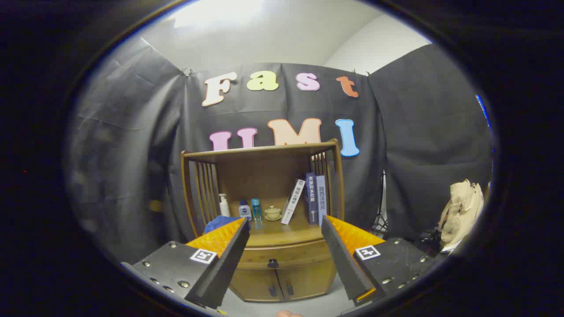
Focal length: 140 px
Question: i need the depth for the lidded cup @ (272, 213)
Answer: 67.3 cm.

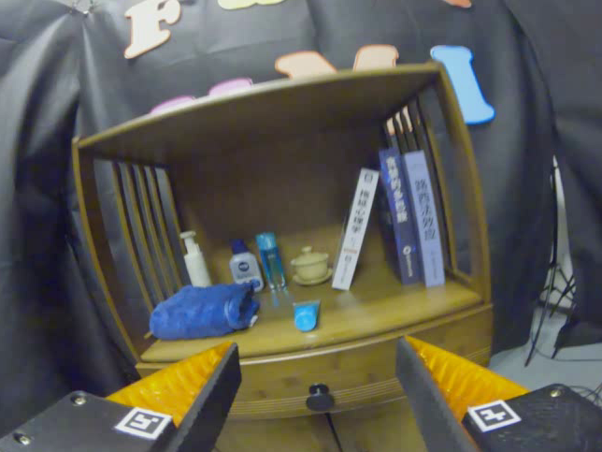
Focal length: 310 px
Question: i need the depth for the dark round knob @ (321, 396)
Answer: 34.6 cm.

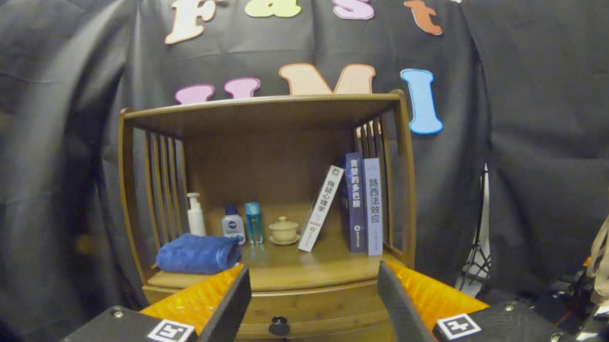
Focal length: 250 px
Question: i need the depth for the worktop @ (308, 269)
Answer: 49.3 cm.

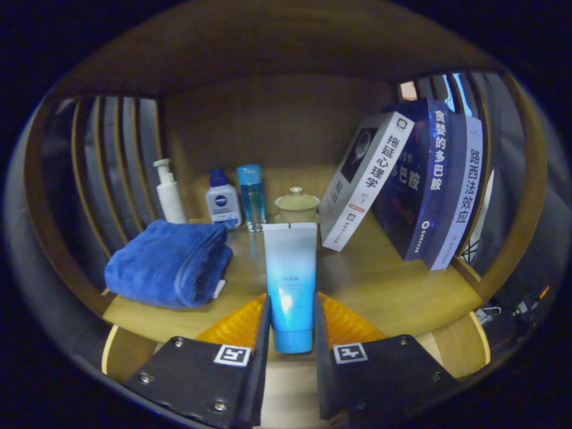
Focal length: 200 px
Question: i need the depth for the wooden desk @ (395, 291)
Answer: 20.0 cm.

